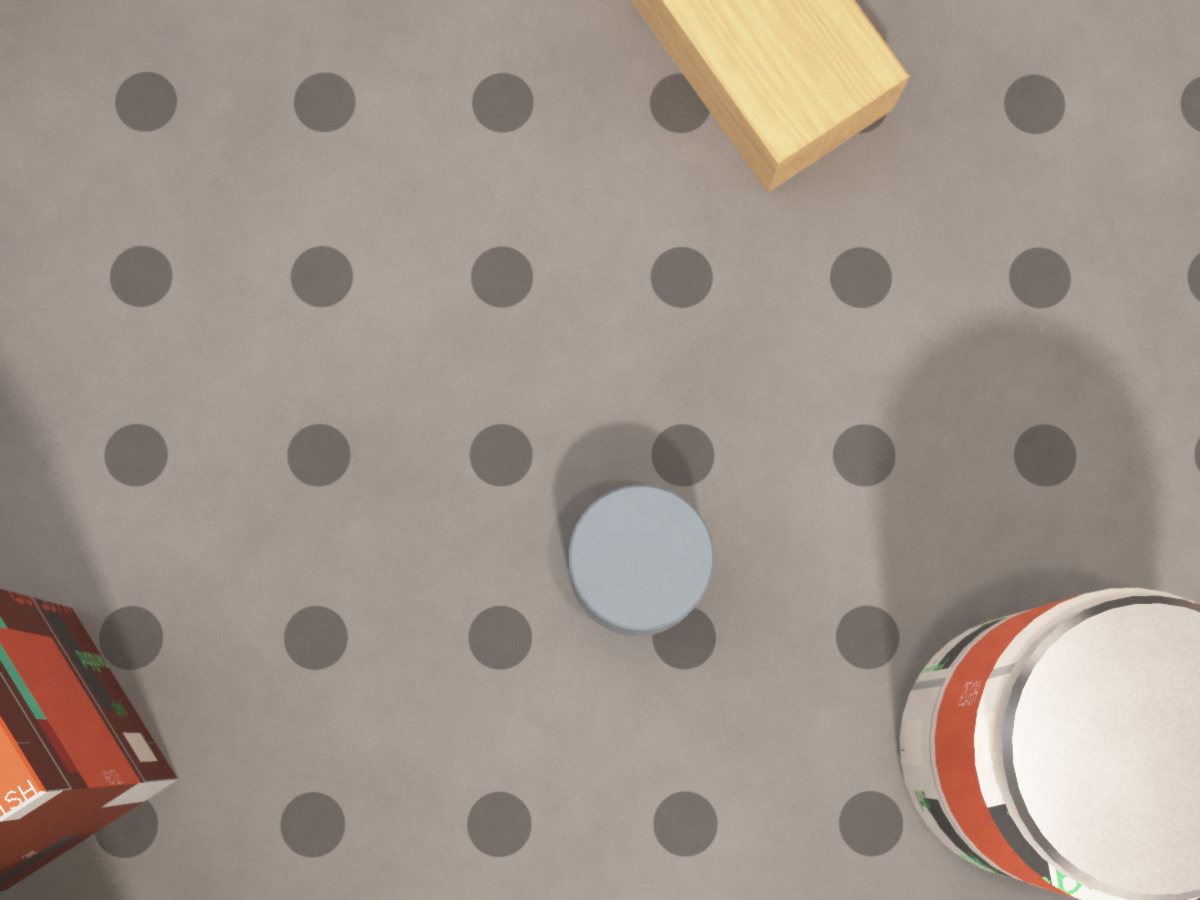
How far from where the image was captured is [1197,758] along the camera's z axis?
49.4 cm

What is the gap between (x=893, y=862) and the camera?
24.81 inches

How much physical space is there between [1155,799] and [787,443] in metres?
0.189

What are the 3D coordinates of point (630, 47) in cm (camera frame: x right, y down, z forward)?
(0.9, -12.5, 66.3)

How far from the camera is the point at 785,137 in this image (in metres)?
0.623

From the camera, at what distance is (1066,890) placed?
1.668ft

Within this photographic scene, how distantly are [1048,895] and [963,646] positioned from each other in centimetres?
9.2

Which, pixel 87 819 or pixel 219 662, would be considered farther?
pixel 219 662

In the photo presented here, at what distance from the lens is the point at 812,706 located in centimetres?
63.6

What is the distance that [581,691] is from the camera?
63.6 cm

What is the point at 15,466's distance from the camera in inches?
25.29

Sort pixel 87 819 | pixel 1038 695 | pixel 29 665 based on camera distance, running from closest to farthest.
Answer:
pixel 1038 695 < pixel 29 665 < pixel 87 819

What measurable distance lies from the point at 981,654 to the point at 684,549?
9.7 centimetres

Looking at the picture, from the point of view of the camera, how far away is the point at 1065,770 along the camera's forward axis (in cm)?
49.3

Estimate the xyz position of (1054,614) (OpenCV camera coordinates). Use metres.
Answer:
(0.110, 0.040, 0.516)

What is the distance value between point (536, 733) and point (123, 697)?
4.79 inches

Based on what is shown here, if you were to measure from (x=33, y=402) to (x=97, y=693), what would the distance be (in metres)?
0.102

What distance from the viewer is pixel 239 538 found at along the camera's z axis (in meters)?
0.640

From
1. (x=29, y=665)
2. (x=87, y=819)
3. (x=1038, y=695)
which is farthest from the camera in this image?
(x=87, y=819)

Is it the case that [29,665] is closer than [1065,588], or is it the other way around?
[29,665]

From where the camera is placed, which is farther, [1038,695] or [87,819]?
[87,819]

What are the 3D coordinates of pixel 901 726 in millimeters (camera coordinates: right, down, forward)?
(89, 81, 629)

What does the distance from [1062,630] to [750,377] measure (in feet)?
0.576
